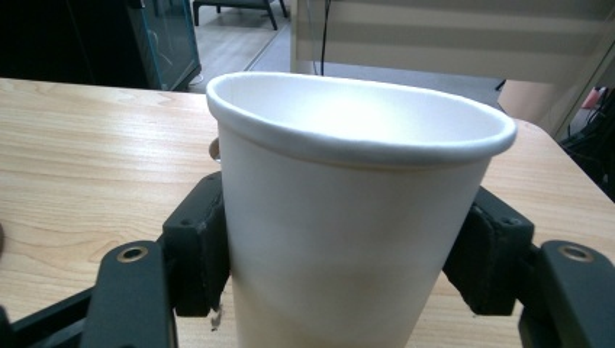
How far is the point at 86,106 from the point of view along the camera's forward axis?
0.28m

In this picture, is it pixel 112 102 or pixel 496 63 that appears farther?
pixel 496 63

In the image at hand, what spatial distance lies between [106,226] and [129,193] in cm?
2.7

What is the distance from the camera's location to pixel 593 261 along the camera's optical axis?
0.198 feet

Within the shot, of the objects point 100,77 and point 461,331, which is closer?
point 461,331

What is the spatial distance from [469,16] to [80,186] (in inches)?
53.47

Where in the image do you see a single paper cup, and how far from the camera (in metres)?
[348, 218], 0.050 metres

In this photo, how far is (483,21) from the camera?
116.8 centimetres

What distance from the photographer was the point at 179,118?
0.888 ft

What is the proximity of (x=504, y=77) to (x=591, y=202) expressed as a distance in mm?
1325

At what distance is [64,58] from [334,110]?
1333 millimetres

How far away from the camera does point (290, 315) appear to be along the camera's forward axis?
67mm

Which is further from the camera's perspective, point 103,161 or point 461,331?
point 103,161

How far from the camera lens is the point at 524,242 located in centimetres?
6.8

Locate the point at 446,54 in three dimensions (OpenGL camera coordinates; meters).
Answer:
(0.560, 0.478, -1.258)

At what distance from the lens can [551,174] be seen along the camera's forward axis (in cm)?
22.4

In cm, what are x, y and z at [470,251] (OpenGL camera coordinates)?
(4.0, -1.9, -7.6)

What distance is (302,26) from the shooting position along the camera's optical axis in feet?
4.07
